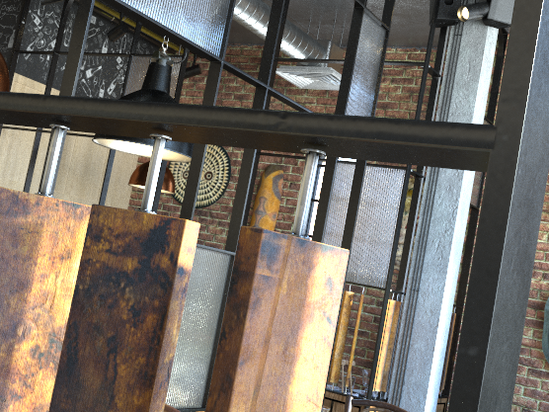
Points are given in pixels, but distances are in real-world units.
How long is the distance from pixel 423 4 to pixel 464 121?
1214 millimetres

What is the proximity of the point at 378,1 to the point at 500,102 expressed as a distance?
19.0 feet

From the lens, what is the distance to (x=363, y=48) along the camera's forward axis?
13.7 ft

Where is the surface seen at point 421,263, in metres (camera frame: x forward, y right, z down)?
(4.98, 0.81, 0.31)

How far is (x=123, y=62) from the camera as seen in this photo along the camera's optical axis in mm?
7618

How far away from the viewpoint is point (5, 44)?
21.4ft

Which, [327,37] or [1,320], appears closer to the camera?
[1,320]

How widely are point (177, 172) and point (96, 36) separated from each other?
1385 millimetres

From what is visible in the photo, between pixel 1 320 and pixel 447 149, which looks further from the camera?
pixel 1 320

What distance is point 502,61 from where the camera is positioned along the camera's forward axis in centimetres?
614

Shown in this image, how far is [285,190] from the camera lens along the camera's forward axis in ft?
23.6

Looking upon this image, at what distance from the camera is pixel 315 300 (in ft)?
1.33

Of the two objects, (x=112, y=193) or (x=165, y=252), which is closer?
(x=165, y=252)

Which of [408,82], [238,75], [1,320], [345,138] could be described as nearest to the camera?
[345,138]

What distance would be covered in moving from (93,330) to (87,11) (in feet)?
7.14

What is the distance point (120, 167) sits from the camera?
305 inches

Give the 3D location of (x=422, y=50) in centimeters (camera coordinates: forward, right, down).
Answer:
(683, 112, -120)

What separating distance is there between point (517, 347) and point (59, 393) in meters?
0.22

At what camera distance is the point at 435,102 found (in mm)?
5092

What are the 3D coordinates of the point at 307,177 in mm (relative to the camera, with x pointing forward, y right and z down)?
(405, 15, -13)

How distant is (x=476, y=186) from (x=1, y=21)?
375cm

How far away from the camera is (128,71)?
231 inches

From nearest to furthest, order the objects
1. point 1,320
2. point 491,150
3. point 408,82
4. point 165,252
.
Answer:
point 491,150, point 165,252, point 1,320, point 408,82
